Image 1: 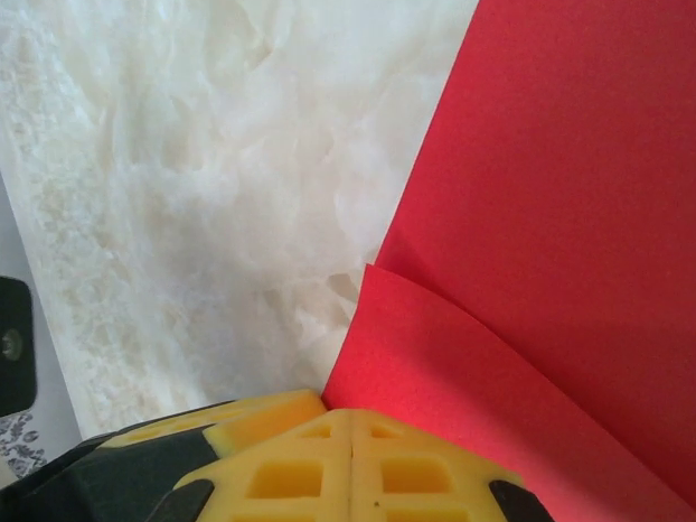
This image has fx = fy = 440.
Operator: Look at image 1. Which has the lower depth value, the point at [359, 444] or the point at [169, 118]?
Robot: point at [359, 444]
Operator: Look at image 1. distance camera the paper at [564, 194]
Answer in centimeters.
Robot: 7.5
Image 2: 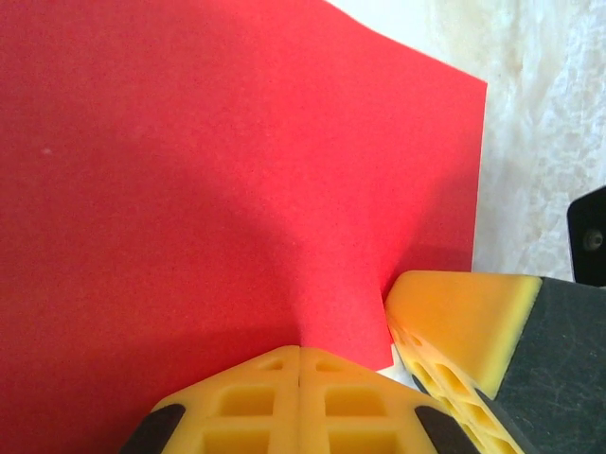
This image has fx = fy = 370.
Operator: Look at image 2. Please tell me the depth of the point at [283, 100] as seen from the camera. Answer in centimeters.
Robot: 8.0
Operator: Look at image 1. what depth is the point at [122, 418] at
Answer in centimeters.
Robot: 33.4
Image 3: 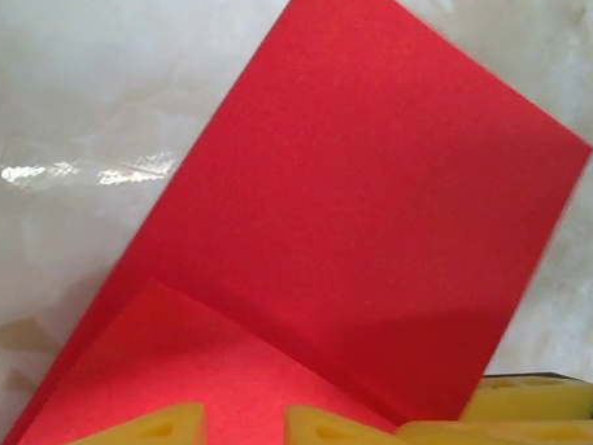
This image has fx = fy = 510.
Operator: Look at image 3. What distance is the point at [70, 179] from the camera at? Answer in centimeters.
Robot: 10.8
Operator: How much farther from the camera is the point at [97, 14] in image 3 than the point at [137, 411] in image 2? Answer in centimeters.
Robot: 3.9
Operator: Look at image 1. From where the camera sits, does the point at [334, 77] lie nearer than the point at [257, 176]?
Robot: yes
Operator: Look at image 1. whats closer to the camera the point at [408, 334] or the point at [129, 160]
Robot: point at [408, 334]
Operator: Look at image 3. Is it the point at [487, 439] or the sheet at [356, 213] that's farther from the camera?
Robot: sheet at [356, 213]
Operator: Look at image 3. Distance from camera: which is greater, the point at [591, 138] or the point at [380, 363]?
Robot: point at [591, 138]
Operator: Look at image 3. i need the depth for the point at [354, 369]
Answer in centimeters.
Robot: 15.5
